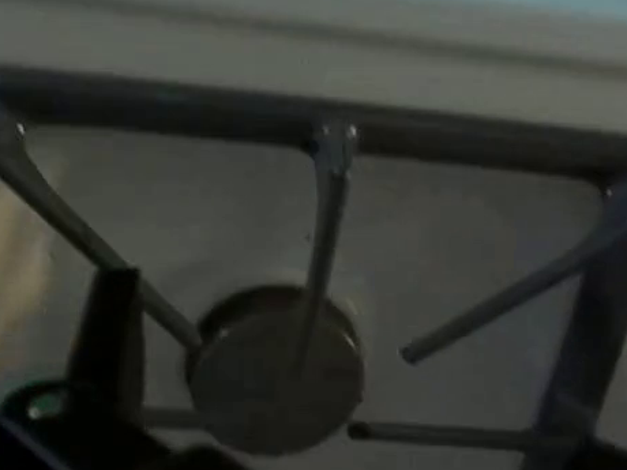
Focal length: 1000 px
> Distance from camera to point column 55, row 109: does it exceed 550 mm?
no
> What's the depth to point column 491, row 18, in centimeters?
35
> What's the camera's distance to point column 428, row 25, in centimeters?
34
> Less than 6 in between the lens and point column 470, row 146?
no
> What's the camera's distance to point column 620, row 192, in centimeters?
39
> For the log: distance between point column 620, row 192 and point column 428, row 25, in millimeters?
109
